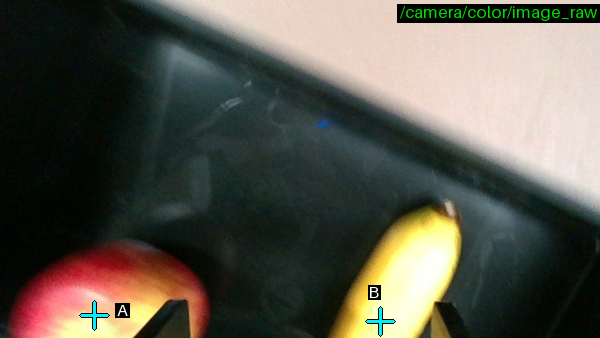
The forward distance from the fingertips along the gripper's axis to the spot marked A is 0.7 cm.
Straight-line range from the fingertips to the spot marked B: 5.0 cm.
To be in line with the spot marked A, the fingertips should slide 9.1 cm to the left.
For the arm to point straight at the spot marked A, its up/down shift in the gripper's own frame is 0.1 cm up.
